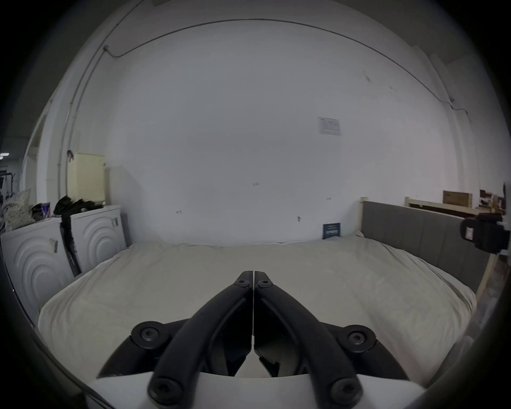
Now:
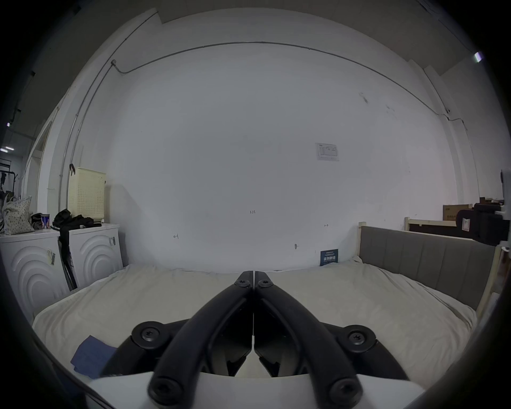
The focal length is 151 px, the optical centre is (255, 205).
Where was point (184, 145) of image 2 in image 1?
[185, 120]
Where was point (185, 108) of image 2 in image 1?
[184, 84]
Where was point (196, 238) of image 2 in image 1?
[199, 212]
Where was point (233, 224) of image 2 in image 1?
[237, 197]
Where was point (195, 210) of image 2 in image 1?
[198, 184]
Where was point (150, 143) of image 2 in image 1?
[150, 120]
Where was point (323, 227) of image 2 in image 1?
[326, 200]
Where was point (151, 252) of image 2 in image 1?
[154, 229]
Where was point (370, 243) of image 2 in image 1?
[372, 218]
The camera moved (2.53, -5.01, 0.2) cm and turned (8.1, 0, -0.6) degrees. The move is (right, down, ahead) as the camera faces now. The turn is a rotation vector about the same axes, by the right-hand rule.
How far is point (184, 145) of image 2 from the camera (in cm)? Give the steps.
In image 1: (185, 120)
Lens distortion: too large to triangulate
Estimated depth ~ 115.9 cm
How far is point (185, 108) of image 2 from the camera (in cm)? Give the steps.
In image 1: (184, 84)
Lens distortion: too large to triangulate
Estimated depth ~ 116.8 cm
